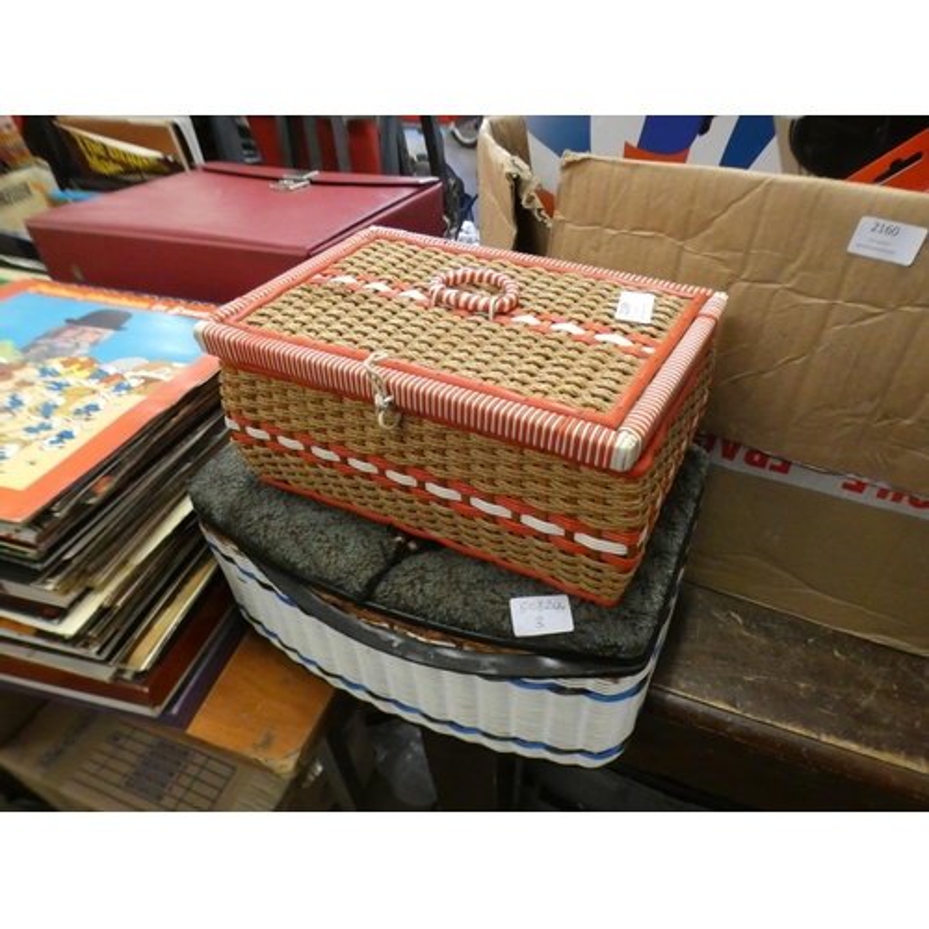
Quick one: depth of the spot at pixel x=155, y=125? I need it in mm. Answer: 842 mm
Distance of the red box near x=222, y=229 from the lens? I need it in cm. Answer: 66.2 cm
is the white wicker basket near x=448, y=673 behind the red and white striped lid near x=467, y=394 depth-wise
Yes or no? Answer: yes
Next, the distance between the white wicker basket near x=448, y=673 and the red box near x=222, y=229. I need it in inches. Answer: 15.8 in
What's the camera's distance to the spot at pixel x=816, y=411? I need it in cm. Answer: 54.9 cm
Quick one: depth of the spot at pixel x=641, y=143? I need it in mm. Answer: 628 mm
